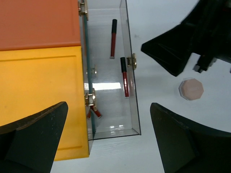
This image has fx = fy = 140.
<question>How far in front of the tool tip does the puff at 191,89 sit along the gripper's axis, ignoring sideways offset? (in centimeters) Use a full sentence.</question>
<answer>The approach-axis offset between the TCP and the puff at 191,89 is 18.9 cm.</answer>
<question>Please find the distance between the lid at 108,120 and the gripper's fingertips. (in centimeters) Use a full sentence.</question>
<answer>The gap between the jaw tips and the lid at 108,120 is about 29.2 cm.</answer>
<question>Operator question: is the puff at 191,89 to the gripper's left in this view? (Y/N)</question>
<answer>N</answer>
